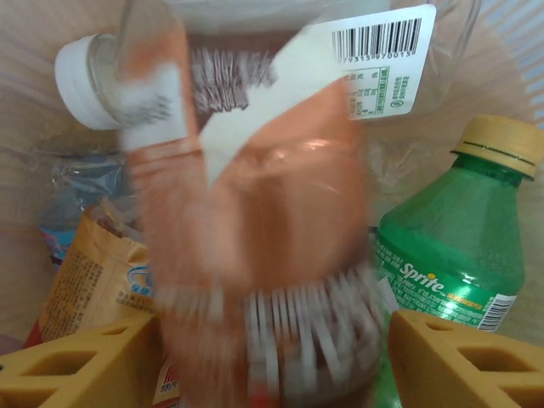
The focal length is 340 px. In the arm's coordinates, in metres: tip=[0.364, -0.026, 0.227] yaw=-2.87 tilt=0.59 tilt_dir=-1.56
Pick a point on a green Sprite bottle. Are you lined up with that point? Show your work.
Green Sprite bottle: pixel (448, 246)
Spot straight below the gripper: (275, 328)
Error right in the image ≈ 0.072 m
Error up in the image ≈ 0.021 m
Image right, in the arm's axes = (cos(yaw), sin(yaw)) = (cos(-2.87), sin(-2.87)) = (-0.963, -0.268)
Image up, in the arm's axes = (-sin(yaw), cos(yaw)) = (0.268, -0.963)
Move = error right * image right + error up * image up = 0.072 * (-0.963, -0.268) + 0.021 * (0.268, -0.963) = (-0.064, -0.040) m
Goal = tip + move = (0.364, -0.026) + (-0.064, -0.040) = (0.300, -0.066) m
Distance to move = sqrt((-0.064)^2 + (-0.040)^2) = 0.075 m
Lined up (within 0.02 m)? 0.075 >= 0.02, so no
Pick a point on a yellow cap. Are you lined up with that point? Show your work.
Yellow cap: pixel (507, 142)
Spot straight below the gripper: (275, 328)
Error right in the image ≈ 0.093 m
Error up in the image ≈ 0.060 m
Image right, in the arm's axes = (cos(yaw), sin(yaw)) = (cos(-2.87), sin(-2.87)) = (-0.963, -0.268)
Image up, in the arm's axes = (-sin(yaw), cos(yaw)) = (0.268, -0.963)
Move = error right * image right + error up * image up = 0.093 * (-0.963, -0.268) + 0.060 * (0.268, -0.963) = (-0.073, -0.083) m
Goal = tip + move = (0.364, -0.026) + (-0.073, -0.083) = (0.291, -0.109) m
Distance to move = sqrt((-0.073)^2 + (-0.083)^2) = 0.111 m
Lined up (within 0.02 m)? 0.111 >= 0.02, so no
